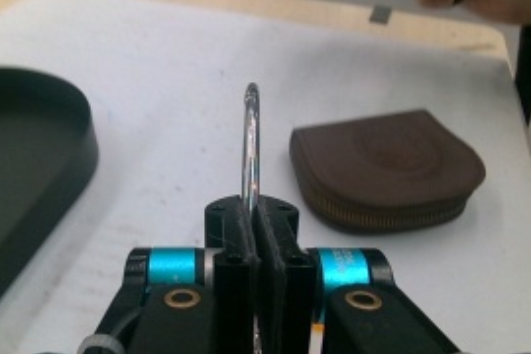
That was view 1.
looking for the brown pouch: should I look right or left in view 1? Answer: right
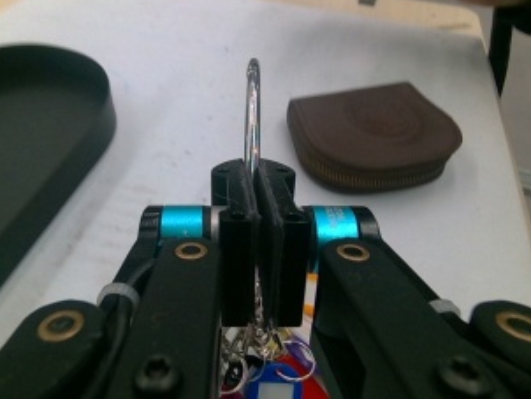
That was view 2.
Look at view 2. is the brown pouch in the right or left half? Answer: right
